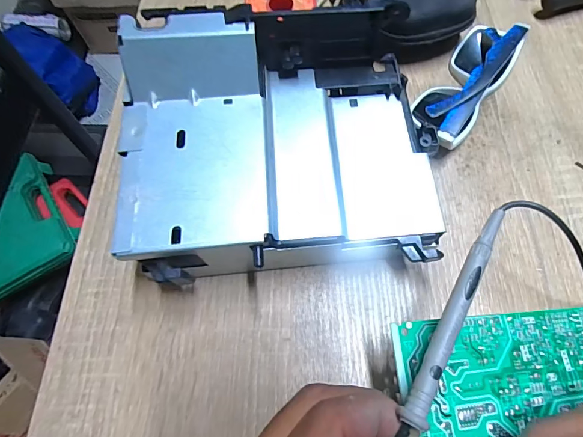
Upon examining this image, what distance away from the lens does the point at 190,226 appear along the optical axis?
0.202 meters

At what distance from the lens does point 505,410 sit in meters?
0.184

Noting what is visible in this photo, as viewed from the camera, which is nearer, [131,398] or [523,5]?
[131,398]

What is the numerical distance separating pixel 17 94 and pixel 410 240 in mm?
840

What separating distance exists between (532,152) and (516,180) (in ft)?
0.100

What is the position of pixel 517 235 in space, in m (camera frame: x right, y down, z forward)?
(0.161, 0.012, 0.251)

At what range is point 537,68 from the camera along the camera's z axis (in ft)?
1.003

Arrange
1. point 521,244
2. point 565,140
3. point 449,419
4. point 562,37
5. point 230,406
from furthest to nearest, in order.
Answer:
point 562,37, point 565,140, point 521,244, point 230,406, point 449,419

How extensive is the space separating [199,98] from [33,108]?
757 millimetres

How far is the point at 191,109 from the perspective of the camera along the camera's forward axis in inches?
8.99

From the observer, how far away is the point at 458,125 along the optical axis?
0.840ft

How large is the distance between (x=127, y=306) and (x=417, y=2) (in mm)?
304

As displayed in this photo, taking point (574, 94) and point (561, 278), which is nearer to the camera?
point (561, 278)

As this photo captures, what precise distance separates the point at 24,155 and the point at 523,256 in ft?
2.955

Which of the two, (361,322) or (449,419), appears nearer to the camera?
(449,419)

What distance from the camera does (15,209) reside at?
0.764 metres

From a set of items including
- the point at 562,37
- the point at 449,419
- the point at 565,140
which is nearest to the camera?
the point at 449,419

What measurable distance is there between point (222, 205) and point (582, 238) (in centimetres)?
24.9

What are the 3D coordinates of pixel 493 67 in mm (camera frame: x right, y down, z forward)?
(151, -113, 258)

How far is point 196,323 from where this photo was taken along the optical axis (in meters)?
0.245

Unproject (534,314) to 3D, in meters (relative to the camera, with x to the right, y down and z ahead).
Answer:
(0.140, 0.055, 0.205)

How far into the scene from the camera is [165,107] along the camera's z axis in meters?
0.229

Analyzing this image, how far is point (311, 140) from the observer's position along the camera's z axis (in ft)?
0.780
